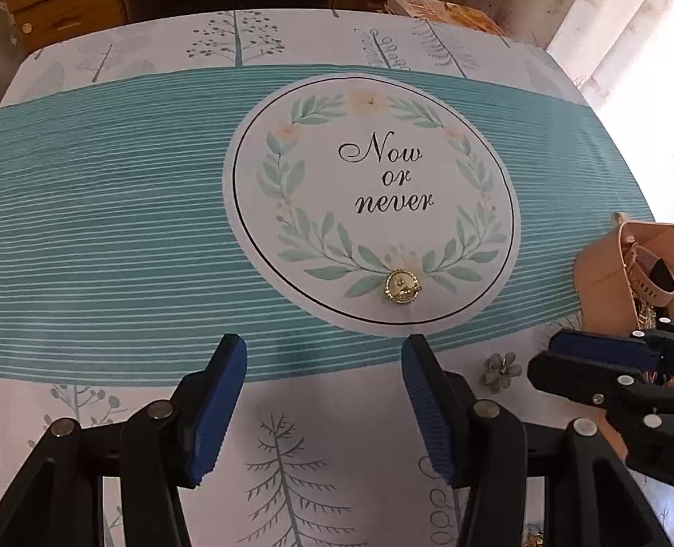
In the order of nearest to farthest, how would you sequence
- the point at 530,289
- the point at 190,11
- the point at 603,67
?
the point at 530,289, the point at 603,67, the point at 190,11

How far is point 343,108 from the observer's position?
0.23m

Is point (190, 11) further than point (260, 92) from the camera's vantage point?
Yes

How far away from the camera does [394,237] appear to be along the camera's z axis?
0.649 feet

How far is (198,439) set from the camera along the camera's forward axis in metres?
0.07

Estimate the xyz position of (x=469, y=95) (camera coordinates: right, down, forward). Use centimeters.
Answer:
(11.9, -15.4, 26.5)

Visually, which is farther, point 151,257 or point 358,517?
point 151,257

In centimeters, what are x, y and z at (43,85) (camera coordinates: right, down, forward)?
(-25.9, -15.9, 19.4)

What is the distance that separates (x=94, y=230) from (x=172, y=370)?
0.09 m

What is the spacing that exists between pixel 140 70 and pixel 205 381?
0.840 feet

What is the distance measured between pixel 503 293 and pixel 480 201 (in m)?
0.07

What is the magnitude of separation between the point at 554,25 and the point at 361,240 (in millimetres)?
687

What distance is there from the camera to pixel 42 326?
0.461 ft

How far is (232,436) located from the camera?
146 millimetres

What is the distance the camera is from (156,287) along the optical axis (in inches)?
6.42

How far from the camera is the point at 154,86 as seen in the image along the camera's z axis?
0.21 m

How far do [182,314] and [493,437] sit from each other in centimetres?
14.6

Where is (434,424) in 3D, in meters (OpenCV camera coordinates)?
(0.025, 0.039, 0.082)

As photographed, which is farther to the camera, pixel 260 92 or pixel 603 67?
pixel 603 67

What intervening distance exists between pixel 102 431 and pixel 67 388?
10.2 centimetres

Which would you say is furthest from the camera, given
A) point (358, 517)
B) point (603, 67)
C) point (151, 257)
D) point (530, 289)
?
point (603, 67)

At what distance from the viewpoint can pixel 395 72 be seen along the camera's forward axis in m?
0.26

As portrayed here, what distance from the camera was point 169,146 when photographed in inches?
7.62
